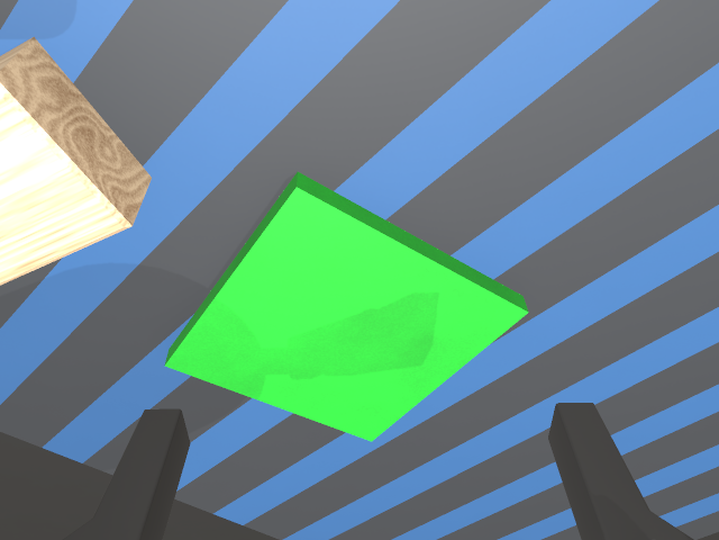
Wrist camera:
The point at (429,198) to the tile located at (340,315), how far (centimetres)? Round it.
5 centimetres
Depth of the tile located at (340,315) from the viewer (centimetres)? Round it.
I'd estimate 21 centimetres.
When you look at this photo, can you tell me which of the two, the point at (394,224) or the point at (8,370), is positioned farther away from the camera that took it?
The point at (8,370) is the more distant one.
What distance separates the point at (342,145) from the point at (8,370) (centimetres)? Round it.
Roughly 16 centimetres in a straight line.
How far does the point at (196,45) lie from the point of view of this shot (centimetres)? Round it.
16 centimetres from the camera.
